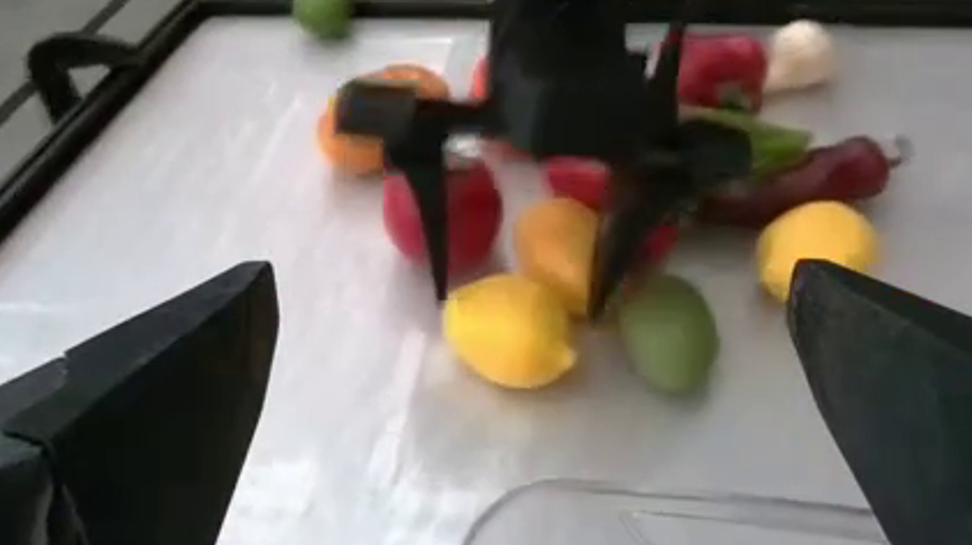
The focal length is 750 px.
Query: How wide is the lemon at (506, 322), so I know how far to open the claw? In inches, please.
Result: 2in
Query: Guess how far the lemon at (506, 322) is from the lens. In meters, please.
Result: 0.35m
